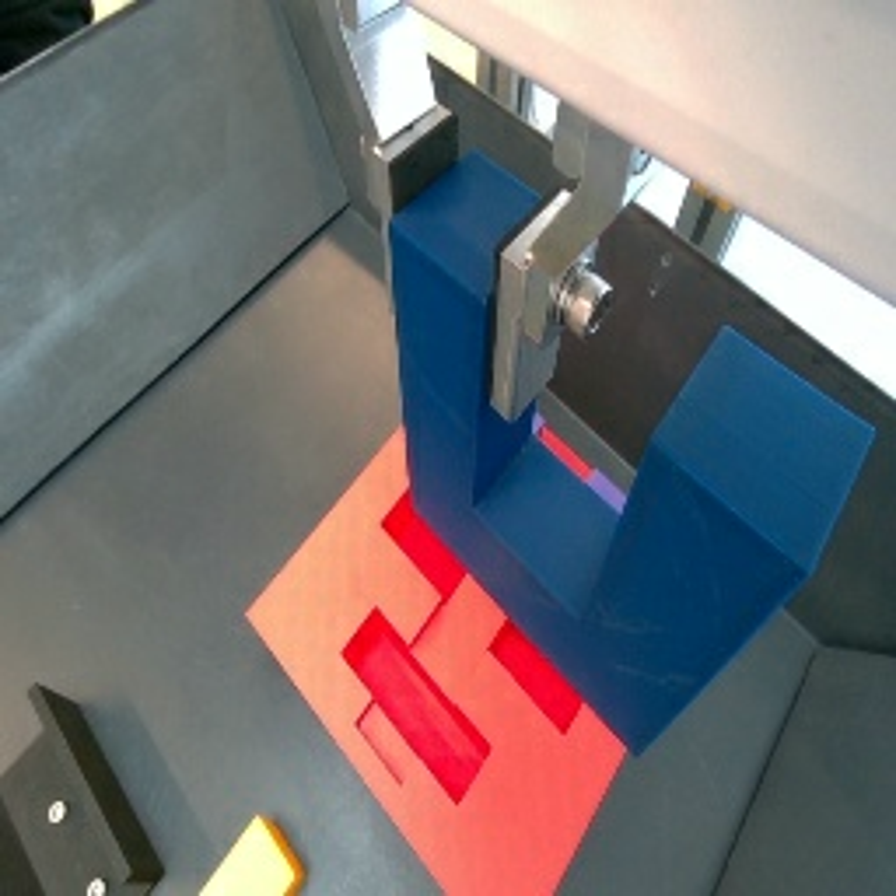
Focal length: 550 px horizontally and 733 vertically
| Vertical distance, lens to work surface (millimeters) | 419 |
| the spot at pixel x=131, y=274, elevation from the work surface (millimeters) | 52 |
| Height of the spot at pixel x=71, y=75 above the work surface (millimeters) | 136 |
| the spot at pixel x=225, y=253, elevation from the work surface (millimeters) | 30 |
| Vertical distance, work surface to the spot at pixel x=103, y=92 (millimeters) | 124 |
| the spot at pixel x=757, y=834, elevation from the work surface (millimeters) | 17 |
